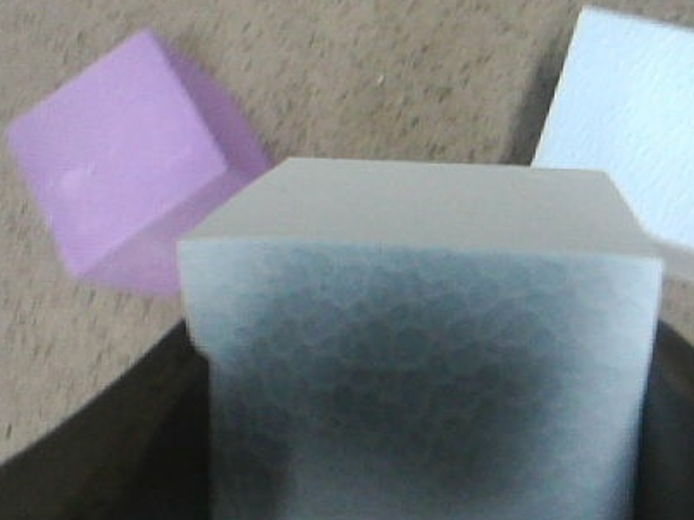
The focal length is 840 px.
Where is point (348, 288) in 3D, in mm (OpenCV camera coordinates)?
(0, 3, 98)

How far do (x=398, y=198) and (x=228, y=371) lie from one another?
33 mm

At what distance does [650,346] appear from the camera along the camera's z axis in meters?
0.10

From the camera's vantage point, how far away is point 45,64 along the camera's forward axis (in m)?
0.36

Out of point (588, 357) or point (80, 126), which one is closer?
point (588, 357)

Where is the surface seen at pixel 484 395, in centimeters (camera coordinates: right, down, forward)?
(1.6, 1.6, 10.0)

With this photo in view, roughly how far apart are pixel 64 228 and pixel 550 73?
17.5 centimetres

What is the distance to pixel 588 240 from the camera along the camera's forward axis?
0.10 meters

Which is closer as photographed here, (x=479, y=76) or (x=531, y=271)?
(x=531, y=271)

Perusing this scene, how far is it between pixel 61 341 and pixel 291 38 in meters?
0.15

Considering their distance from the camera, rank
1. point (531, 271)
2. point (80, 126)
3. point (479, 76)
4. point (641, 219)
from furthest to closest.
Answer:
point (479, 76) → point (80, 126) → point (641, 219) → point (531, 271)

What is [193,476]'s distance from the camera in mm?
101

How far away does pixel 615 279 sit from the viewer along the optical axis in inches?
3.70

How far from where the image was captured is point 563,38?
0.30m

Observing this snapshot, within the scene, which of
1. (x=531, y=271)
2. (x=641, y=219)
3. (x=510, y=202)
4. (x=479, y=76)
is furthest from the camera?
(x=479, y=76)

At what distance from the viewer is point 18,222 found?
1.160 ft

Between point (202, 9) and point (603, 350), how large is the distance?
0.29 meters

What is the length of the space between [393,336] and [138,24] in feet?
0.96

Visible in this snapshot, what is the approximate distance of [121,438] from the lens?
0.283 ft

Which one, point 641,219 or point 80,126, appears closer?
point 641,219

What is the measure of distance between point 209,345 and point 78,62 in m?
0.29

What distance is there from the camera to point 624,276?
0.307 feet

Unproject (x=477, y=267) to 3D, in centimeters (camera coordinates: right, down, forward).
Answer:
(1.5, 0.1, 9.5)
